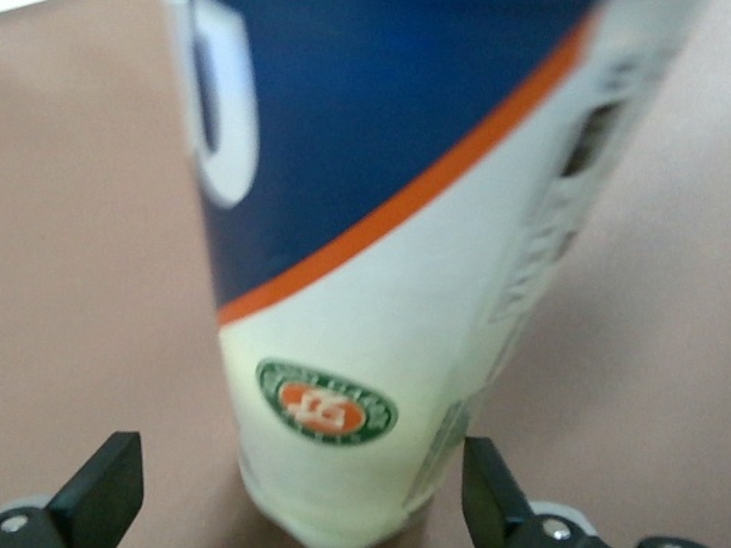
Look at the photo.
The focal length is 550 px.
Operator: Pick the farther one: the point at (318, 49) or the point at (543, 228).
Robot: the point at (543, 228)
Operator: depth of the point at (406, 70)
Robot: 6.6 centimetres
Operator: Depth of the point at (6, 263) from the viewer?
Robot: 26.4 centimetres
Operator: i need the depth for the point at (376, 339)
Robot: 10.0 centimetres
